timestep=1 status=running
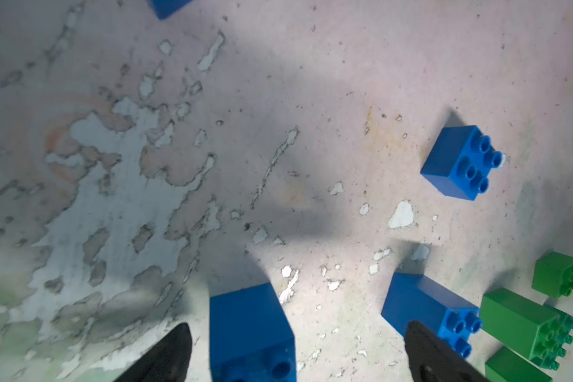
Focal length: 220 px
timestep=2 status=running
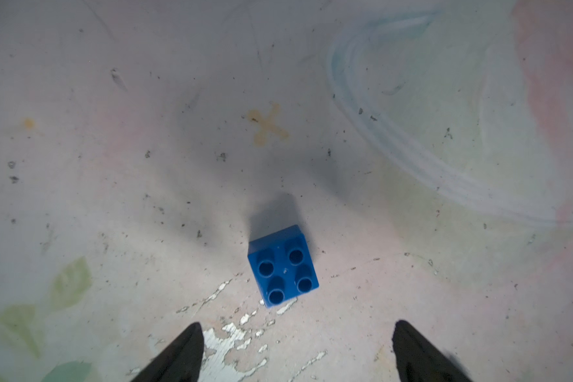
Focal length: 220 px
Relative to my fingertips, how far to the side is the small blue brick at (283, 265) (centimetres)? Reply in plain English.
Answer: From here, 0.8 centimetres to the left.
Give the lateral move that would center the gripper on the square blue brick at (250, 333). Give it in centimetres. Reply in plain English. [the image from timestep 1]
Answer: 1.9 centimetres to the left, roughly.
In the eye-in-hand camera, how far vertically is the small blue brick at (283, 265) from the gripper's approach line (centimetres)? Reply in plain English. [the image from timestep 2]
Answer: About 0.4 centimetres up.
